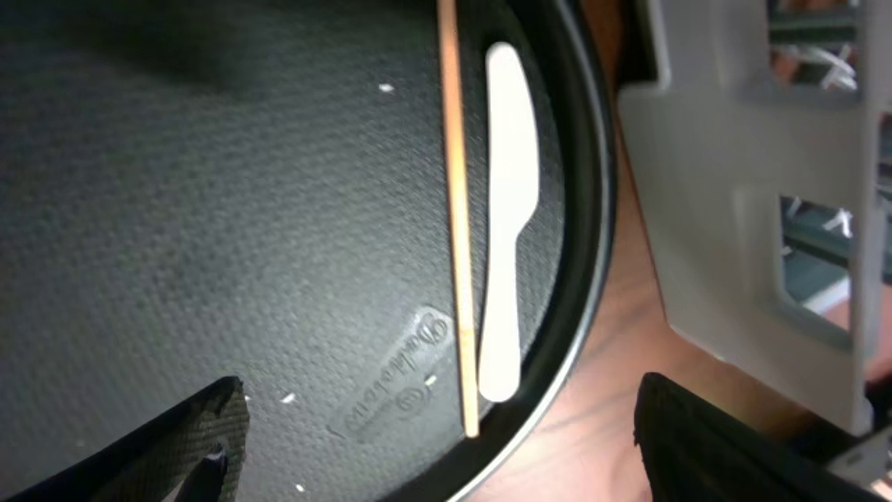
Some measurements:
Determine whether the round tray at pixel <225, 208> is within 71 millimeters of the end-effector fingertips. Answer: No
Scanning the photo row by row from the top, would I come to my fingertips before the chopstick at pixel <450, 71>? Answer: No.
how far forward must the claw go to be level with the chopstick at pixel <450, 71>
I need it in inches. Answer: About 4.5 inches along the axis.
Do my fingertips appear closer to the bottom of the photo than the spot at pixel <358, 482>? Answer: No.
